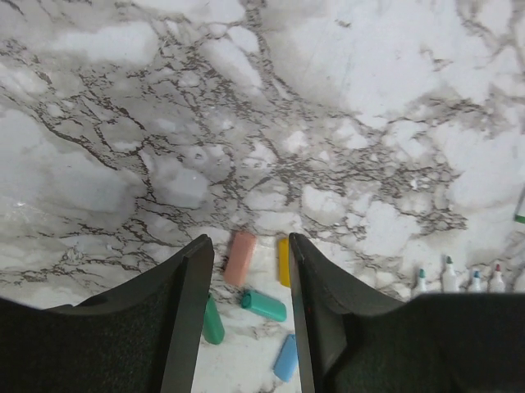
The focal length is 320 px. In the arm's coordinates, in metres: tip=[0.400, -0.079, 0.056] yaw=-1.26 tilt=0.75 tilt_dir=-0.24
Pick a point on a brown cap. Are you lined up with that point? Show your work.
Brown cap: pixel (243, 246)
Where the gripper would land, going straight down: (222, 218)
Gap right in the image ≈ 0.009 m
Gap up in the image ≈ -0.015 m
Image right, in the arm's axes = (cos(yaw), sin(yaw)) = (cos(-1.26), sin(-1.26)) = (0.306, -0.952)
Image up, in the arm's axes = (-sin(yaw), cos(yaw)) = (0.952, 0.306)
Move = gap right · image right + gap up · image up = 0.009 · (0.306, -0.952) + (-0.015) · (0.952, 0.306) = (-0.012, -0.013) m
New position = tip + move = (0.400, -0.079) + (-0.012, -0.013) = (0.388, -0.092) m
Length of the move = √((-0.012)² + (-0.013)²) = 0.018 m
Lined up (within 0.02 m)? 0.018 < 0.02, so yes
